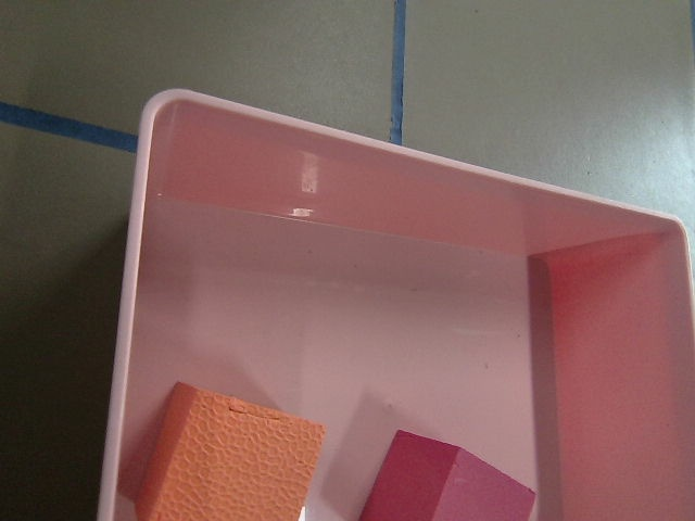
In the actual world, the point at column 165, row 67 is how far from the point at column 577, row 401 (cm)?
Around 35.3 cm, point to point.
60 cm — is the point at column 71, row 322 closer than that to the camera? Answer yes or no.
Yes.
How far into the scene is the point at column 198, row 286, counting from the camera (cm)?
About 27.6 cm from the camera.
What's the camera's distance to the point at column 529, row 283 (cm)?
38.9 cm from the camera.
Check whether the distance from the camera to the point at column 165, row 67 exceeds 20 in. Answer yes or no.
No.
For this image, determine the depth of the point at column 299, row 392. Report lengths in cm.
Approximately 29.2 cm.
